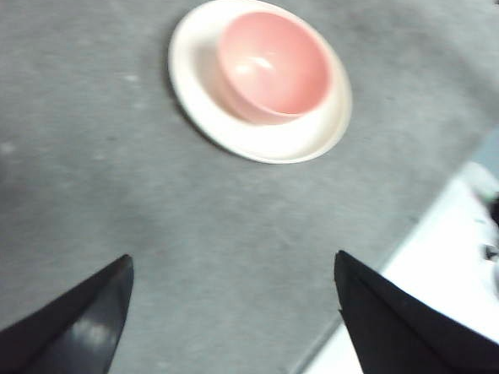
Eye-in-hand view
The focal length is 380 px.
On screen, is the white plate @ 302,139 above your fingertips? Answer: Yes
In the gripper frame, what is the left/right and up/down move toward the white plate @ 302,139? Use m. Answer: Right by 0.073 metres; down by 0.043 metres
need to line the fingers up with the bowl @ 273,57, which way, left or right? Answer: Right
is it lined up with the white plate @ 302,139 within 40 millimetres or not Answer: No
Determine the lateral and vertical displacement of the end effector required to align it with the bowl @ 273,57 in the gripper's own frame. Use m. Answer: Right by 0.041 metres; up by 0.041 metres
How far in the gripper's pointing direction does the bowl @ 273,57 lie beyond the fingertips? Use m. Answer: 0.337 metres
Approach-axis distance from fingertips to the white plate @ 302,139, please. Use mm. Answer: 300 millimetres
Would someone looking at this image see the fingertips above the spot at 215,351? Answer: Yes
